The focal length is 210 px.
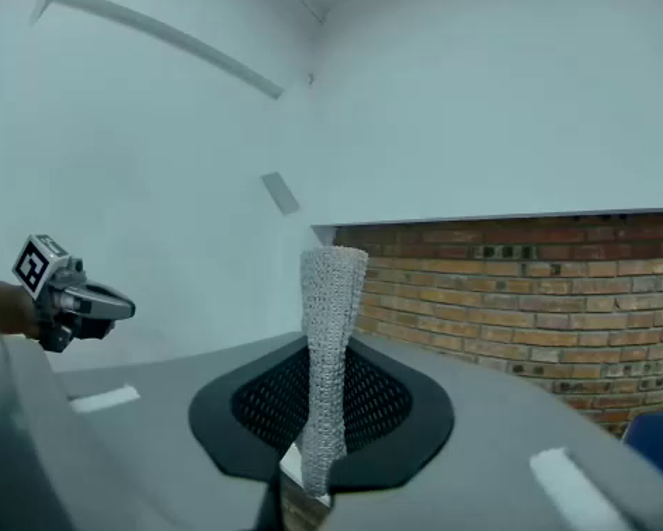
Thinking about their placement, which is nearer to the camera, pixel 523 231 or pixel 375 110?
pixel 523 231

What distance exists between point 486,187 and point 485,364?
61.8 centimetres

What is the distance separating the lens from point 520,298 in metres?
0.586

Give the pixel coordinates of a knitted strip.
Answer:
[332, 339]

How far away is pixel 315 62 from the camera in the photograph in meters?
0.997

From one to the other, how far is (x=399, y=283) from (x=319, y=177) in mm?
618

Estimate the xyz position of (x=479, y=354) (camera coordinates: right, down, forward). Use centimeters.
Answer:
(53.3, 34.2, 66.9)

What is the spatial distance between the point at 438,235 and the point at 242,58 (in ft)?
3.940

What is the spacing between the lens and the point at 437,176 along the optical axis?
62.5 cm

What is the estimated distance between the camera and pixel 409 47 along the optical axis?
618 mm

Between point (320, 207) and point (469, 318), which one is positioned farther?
point (320, 207)

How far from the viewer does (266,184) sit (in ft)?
3.071

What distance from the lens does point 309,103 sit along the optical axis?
98.8cm

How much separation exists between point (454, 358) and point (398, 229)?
22.33 inches

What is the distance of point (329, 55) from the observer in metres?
0.923

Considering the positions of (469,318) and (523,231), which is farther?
(469,318)

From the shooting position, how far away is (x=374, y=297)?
955 mm

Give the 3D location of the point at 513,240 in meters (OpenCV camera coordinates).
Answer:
(0.629, -0.062, 0.595)
